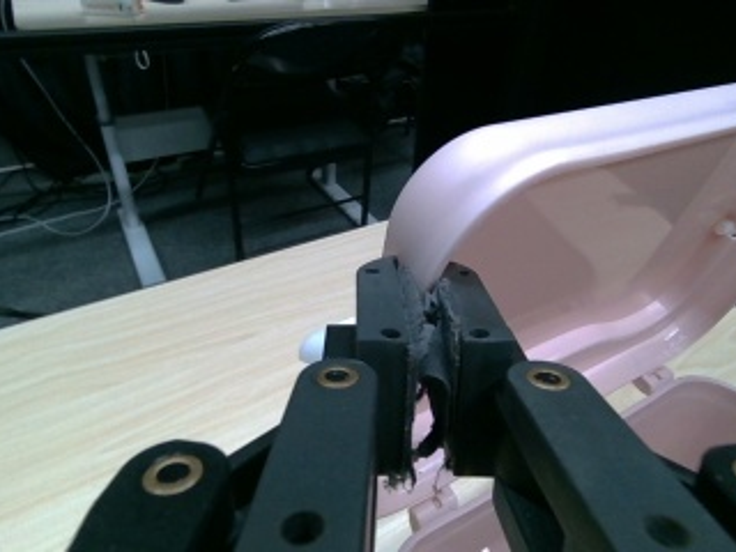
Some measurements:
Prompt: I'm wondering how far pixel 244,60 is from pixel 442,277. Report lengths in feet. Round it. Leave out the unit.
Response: 4

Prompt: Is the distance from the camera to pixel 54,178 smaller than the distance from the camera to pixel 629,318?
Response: nope

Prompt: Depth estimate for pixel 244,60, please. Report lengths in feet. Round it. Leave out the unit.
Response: 3

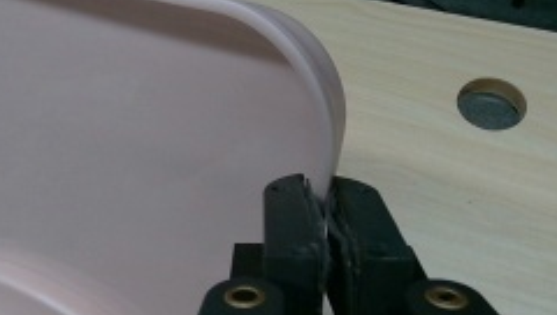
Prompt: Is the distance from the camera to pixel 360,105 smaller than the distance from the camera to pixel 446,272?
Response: nope

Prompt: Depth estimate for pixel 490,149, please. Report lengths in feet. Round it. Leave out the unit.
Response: 1

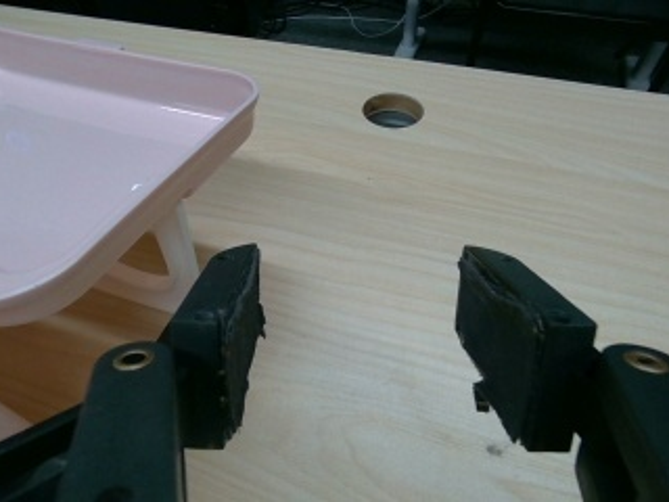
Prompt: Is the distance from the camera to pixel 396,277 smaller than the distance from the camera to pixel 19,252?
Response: nope

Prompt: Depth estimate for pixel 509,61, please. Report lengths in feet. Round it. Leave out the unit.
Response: 5

